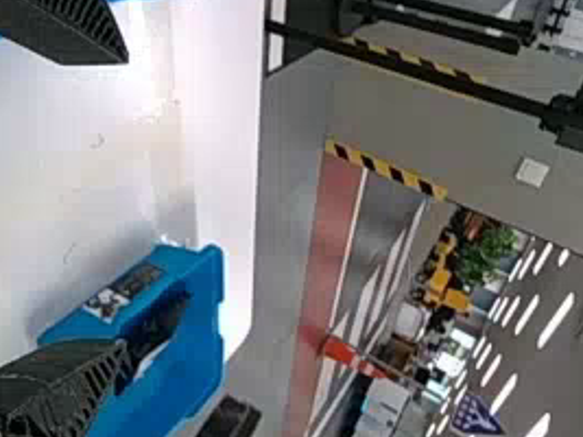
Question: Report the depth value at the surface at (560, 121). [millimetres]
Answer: The camera is 1437 millimetres from the surface at (560, 121).

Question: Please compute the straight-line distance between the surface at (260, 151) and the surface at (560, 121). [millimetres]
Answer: I get 1324 millimetres.

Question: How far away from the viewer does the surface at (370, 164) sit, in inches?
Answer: The depth is 112.0 inches.

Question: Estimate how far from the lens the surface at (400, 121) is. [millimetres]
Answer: About 2595 millimetres from the camera.

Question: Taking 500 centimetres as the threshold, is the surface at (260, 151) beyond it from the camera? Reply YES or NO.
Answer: NO

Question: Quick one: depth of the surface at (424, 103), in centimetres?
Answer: Roughly 246.9 centimetres.

